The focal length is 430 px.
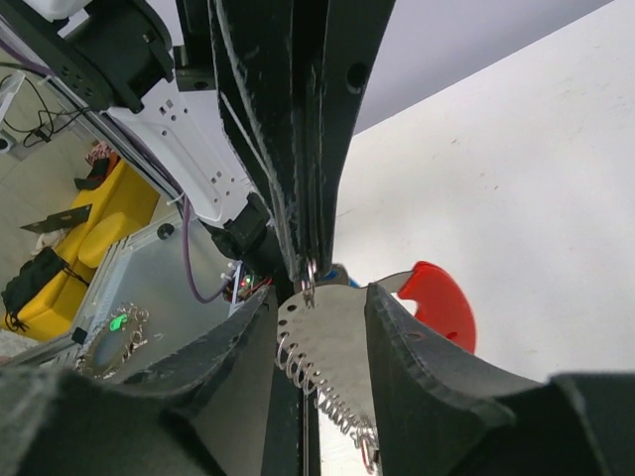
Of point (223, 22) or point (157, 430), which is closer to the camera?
point (157, 430)

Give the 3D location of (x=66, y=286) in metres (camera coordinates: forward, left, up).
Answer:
(2.355, 1.373, -0.264)

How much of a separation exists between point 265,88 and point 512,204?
1.501 ft

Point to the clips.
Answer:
(320,388)

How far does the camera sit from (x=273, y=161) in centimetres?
14.2

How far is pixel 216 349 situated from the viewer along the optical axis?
88 millimetres

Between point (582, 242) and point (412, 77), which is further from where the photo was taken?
point (412, 77)

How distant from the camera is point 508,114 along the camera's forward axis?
622 mm

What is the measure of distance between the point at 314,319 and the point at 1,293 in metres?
2.94

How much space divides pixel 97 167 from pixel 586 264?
11.822 ft

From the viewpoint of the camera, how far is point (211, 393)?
6.3 cm

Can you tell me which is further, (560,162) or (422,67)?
(422,67)

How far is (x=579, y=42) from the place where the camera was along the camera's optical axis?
645 mm

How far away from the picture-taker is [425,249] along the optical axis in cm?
53.7

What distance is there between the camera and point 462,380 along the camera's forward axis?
0.07 metres

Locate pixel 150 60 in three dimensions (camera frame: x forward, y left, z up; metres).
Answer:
(0.429, 0.167, 0.177)

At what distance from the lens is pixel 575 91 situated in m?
0.58

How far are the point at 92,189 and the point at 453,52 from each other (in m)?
3.08
